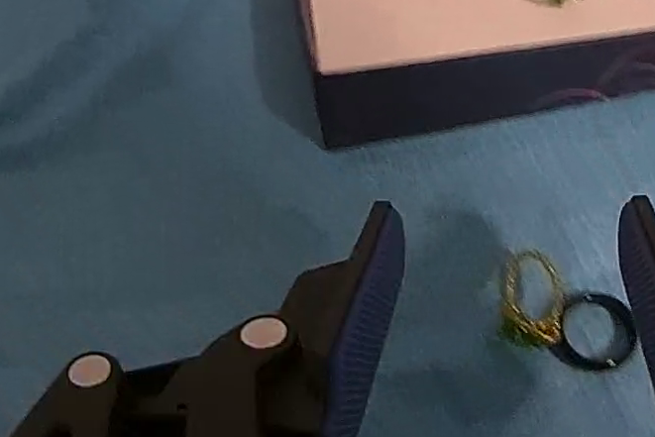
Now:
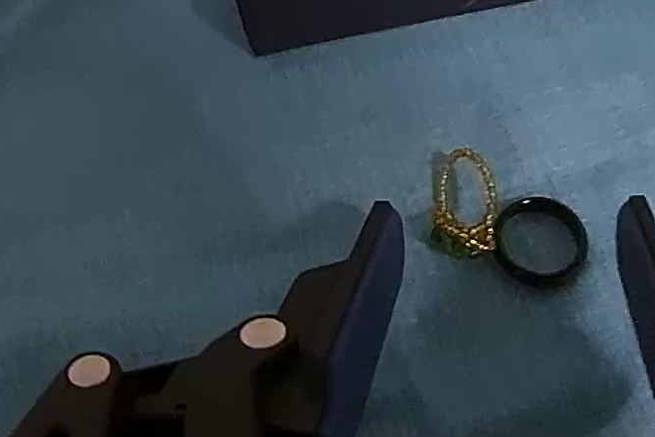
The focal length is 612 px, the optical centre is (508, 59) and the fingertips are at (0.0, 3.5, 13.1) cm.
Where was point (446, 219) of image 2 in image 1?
[514, 312]
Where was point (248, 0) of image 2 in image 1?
[327, 105]
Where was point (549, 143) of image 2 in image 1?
[604, 242]
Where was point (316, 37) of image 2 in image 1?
[385, 134]
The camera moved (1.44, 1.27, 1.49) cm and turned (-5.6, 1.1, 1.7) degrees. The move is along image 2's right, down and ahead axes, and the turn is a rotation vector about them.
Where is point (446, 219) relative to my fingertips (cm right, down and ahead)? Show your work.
In image 1: (514, 312)
Lens distortion: large, but it has little effect on this depth
Without the rotation = (514, 312) rotated by (5.6, -1.1, -1.7) degrees = (509, 244)
Shift in x = 509 - 446 = 63 px
Pixels from centre = 509 - 508 = 1 px
Depth = (focal length · move right - pixels from centre · move ahead) / shift = (612 · 1.44 - 1 · 1.49) / 63 = (881.28 - 1.49) / 63 = 879.79 / 63 = 14.0 cm
Right of the camera ≈ -1.5 cm
Down from the camera ≈ 3.8 cm
From the fingertips = (right, down, depth) - fingertips = (-1.5, 3.8, 14.0) - (0.0, 3.5, 13.1) = (-1.5, 0.3, 0.9) cm
Is that point where the fingertips would close? maybe
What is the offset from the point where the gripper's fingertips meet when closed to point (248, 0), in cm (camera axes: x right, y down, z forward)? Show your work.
In image 1: (327, 105)
Lens distortion: too large to triangulate
Depth ≈ 14.6 cm
Right of the camera ≈ -6.7 cm
Down from the camera ≈ -1.5 cm
From the fingertips = (right, down, depth) - fingertips = (-6.7, -1.5, 14.6) - (0.0, 3.5, 13.1) = (-6.7, -5.0, 1.5) cm
Is that point where the fingertips would close? no
